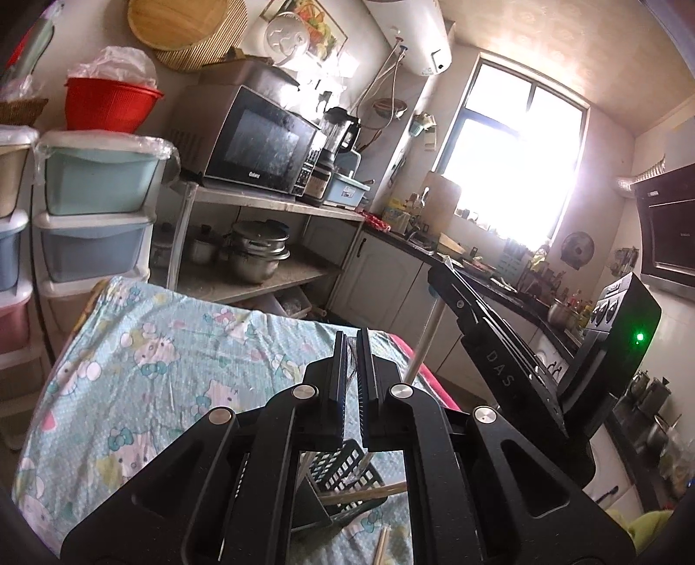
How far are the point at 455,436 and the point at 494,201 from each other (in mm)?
2205

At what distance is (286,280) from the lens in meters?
1.187

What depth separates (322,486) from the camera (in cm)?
24.9

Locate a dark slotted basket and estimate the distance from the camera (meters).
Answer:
(347, 472), 0.232 meters

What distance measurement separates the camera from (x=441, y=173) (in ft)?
6.517

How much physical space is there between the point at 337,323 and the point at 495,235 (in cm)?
133.4

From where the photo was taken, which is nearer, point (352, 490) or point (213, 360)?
point (352, 490)

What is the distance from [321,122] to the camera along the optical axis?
1.002 meters

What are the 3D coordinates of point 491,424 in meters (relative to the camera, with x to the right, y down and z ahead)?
(0.040, 0.041, 0.058)

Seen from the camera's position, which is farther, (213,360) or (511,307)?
(511,307)

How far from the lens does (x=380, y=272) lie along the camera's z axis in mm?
1606

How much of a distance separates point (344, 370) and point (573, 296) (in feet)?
6.276

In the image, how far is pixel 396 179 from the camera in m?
1.991

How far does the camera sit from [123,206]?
1.431ft

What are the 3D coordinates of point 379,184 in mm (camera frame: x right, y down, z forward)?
(232, -658, 1805)

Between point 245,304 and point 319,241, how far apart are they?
808 millimetres

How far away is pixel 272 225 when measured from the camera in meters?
1.121

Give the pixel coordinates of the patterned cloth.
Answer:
(143, 370)

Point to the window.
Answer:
[512,165]

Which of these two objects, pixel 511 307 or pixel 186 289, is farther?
pixel 511 307

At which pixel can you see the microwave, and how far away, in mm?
(260, 144), 678 mm
